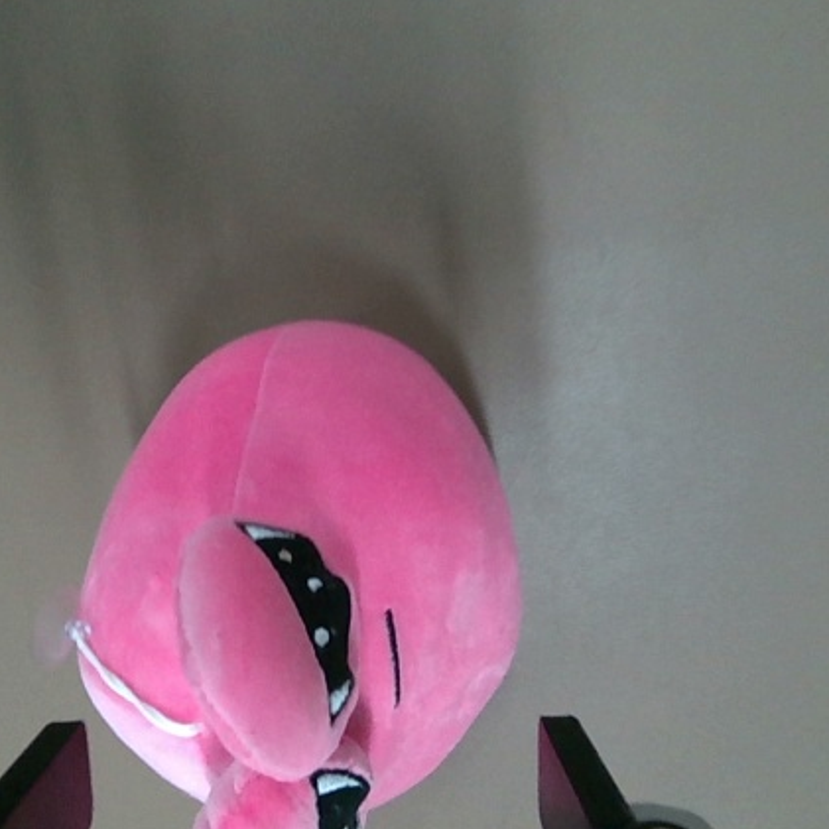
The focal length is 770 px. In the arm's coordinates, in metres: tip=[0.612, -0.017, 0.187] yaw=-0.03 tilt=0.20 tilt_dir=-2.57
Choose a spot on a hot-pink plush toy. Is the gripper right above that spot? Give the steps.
Hot-pink plush toy: pixel (296, 627)
Spot straight below the gripper: (327, 699)
Offset right in the image: about -0.008 m
Offset up in the image: about 0.018 m
Image right, in the arm's axes = (cos(yaw), sin(yaw)) = (cos(-0.03), sin(-0.03)) = (1.000, -0.030)
Image up, in the arm's axes = (-sin(yaw), cos(yaw)) = (0.030, 1.000)
Move = offset right * image right + offset up * image up = -0.008 * (1.000, -0.030) + 0.018 * (0.030, 1.000) = (-0.007, 0.018) m
Goal = tip + move = (0.612, -0.017) + (-0.007, 0.018) = (0.605, 0.001) m
Distance to move = sqrt((-0.007)^2 + 0.018^2) = 0.019 m
Lined up (within 0.02 m)? 0.019 < 0.02, so yes
